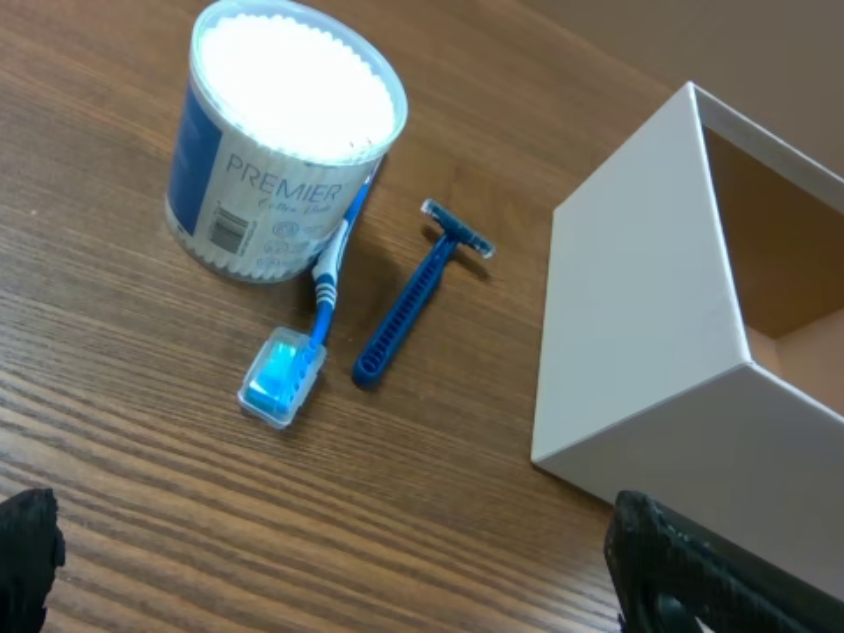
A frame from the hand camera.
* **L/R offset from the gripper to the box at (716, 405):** Right by 127 mm.
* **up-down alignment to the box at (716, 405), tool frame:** Down by 37 mm.
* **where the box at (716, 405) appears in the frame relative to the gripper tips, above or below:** Above.
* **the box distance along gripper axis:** 86 mm.
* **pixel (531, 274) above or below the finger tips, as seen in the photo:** Above.
